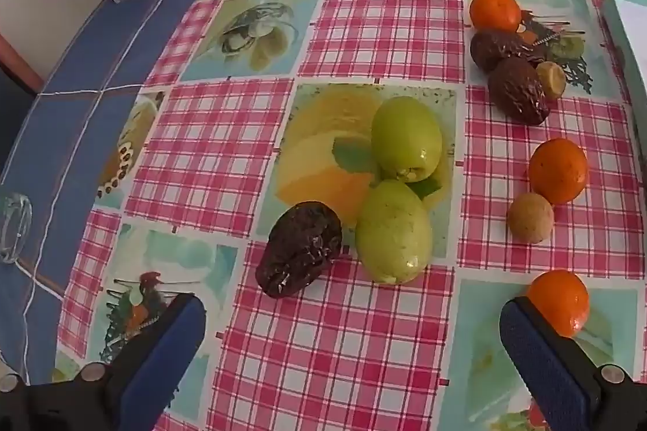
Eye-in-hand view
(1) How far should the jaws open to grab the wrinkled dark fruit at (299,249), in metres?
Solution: 0.036 metres
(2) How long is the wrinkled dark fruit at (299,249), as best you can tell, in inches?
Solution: 2.3 inches
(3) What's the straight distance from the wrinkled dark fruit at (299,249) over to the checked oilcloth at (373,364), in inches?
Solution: 2.8 inches
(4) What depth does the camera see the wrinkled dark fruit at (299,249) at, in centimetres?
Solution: 17.7 centimetres
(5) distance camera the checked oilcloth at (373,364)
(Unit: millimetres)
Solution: 171 millimetres
